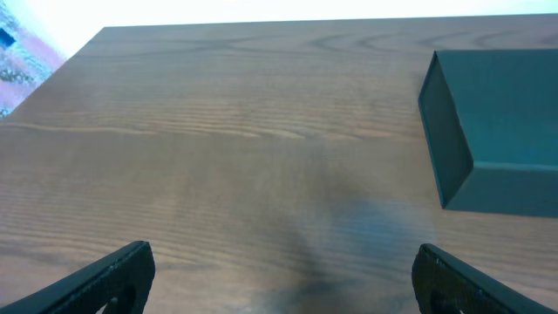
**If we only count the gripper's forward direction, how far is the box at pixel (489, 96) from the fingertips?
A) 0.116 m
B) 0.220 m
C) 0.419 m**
B)

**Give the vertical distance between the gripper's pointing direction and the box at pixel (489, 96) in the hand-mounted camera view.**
up by 0.001 m

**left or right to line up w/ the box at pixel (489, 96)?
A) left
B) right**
B)

